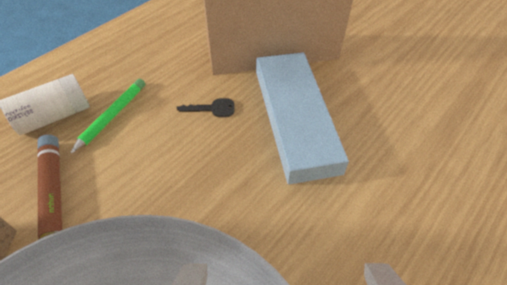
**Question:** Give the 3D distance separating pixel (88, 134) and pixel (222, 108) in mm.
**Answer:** 119

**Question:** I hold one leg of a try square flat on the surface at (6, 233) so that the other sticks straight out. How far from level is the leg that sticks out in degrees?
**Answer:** 0

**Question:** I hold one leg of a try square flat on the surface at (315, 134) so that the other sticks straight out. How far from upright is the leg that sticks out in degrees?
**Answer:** 0

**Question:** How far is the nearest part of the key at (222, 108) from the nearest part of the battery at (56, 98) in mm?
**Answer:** 77

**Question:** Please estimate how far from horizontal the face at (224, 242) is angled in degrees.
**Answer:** 82

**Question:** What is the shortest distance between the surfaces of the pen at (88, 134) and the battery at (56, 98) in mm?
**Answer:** 14

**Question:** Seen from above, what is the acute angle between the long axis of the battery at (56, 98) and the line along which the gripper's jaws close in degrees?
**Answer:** 34

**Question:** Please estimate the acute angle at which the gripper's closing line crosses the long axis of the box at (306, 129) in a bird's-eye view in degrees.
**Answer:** 78

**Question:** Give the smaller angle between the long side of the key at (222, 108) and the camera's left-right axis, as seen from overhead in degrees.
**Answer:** 1

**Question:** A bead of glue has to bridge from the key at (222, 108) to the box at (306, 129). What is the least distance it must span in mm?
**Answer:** 30

